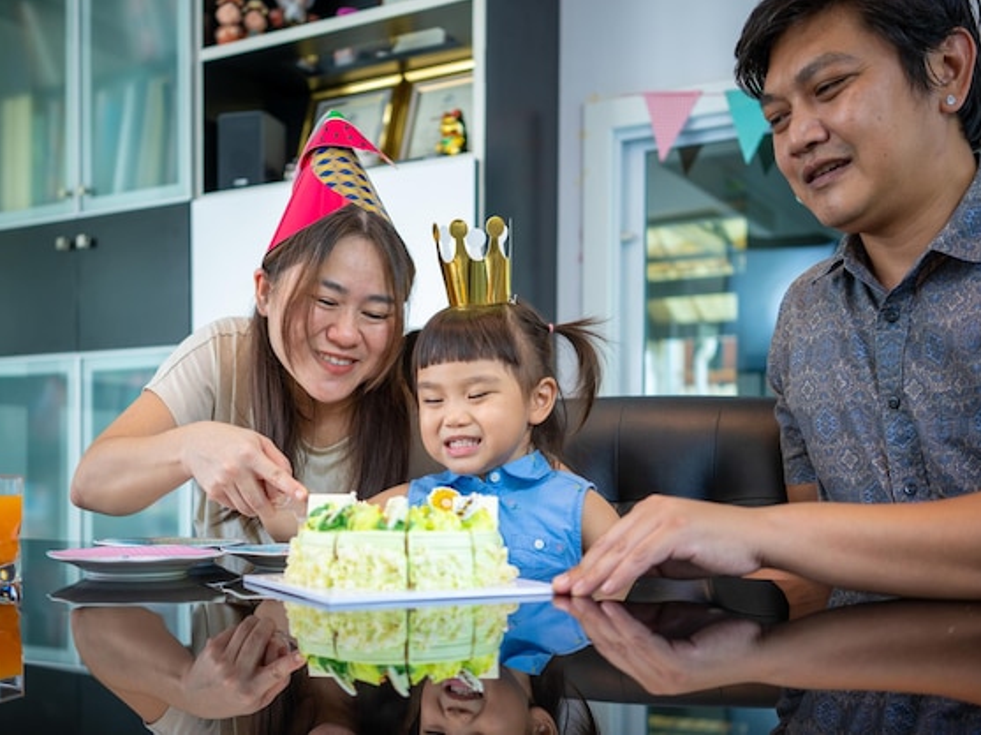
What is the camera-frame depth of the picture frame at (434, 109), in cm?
332.0
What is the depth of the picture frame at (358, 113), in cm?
350.6
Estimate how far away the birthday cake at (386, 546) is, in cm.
85.2
